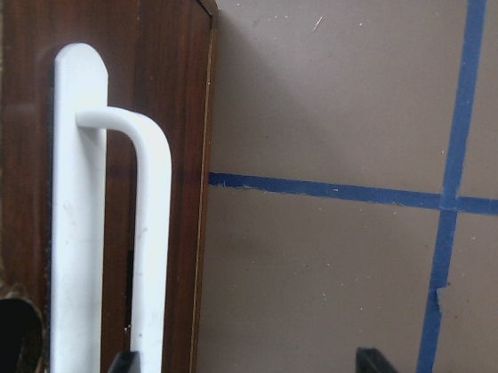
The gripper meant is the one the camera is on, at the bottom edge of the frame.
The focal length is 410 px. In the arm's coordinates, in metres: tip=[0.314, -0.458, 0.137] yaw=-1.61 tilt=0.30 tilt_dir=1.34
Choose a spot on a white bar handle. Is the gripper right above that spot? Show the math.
White bar handle: at (151, 249)
Going straight down, the gripper lands at: (291, 286)
Error right in the image ≈ -0.025 m
Error up in the image ≈ 0.048 m
Image right, in the arm's axes = (cos(yaw), sin(yaw)) = (cos(-1.61), sin(-1.61)) = (-0.039, -0.999)
Image up, in the arm's axes = (-sin(yaw), cos(yaw)) = (0.999, -0.039)
Move = error right × image right + error up × image up = -0.025 × (-0.039, -0.999) + 0.048 × (0.999, -0.039) = (0.049, 0.023) m
Goal = tip + move = (0.314, -0.458) + (0.049, 0.023) = (0.363, -0.435) m
Length of the move = √(0.049² + 0.023²) = 0.054 m
Lined up (within 0.02 m)? 0.054 ≥ 0.02, so no
